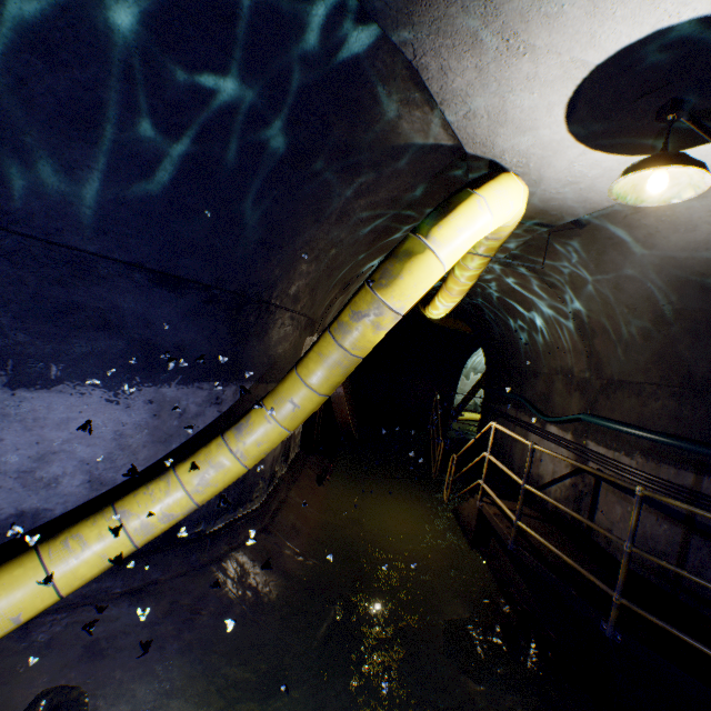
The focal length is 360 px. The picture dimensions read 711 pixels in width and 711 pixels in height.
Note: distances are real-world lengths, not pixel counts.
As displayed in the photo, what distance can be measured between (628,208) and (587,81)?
189 cm

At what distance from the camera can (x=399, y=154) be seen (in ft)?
10.3

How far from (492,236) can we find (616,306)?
6.91 feet

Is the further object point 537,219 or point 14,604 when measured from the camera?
point 537,219

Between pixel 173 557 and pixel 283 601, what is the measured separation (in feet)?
4.04

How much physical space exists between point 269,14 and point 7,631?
4.07 m

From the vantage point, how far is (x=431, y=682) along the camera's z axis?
11.0 feet

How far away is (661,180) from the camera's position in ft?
6.92

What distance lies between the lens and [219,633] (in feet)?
10.4

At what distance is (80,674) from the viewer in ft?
8.30

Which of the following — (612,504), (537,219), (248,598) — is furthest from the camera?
(612,504)

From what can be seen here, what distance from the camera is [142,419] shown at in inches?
121

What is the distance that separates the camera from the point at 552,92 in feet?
7.32

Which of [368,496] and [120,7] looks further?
[368,496]

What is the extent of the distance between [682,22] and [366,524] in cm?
650

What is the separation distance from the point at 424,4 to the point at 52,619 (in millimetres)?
4722

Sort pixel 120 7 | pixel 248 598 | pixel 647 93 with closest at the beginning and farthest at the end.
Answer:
pixel 120 7
pixel 647 93
pixel 248 598

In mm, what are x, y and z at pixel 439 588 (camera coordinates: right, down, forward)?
(1132, 3140, 4797)

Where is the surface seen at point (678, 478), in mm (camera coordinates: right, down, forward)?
(3638, 1384, 4008)

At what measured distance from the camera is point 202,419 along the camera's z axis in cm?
348

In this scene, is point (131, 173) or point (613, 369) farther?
point (613, 369)

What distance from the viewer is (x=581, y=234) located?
413cm

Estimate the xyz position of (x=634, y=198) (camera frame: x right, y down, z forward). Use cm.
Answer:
(185, -104, 236)
